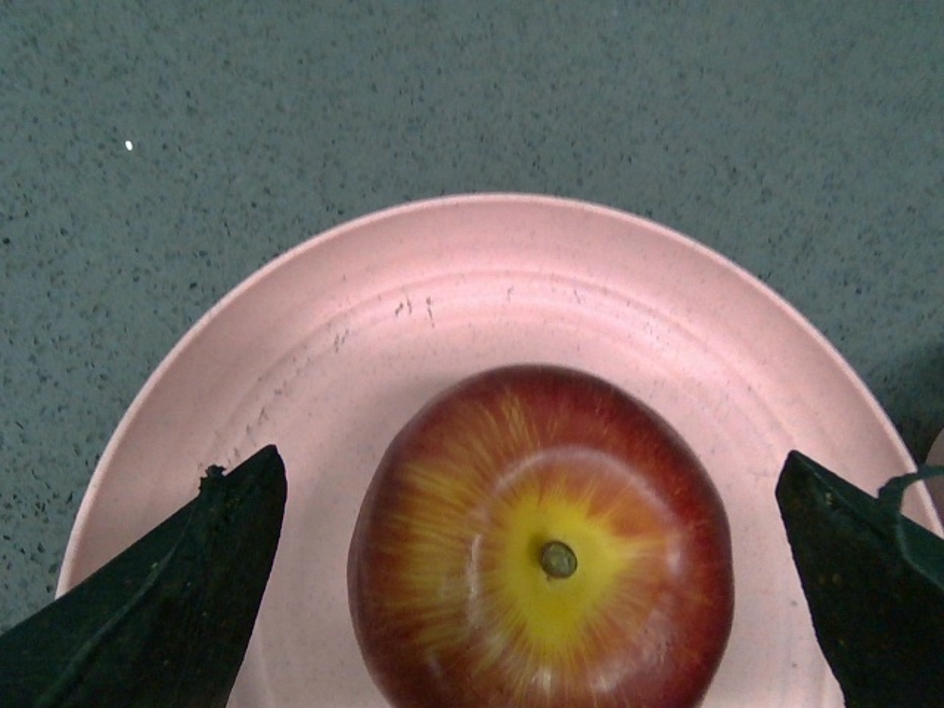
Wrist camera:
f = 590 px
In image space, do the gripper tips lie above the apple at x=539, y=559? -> Yes.
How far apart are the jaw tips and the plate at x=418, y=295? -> The gap is 4 inches.
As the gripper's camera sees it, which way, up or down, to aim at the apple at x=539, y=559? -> Down.
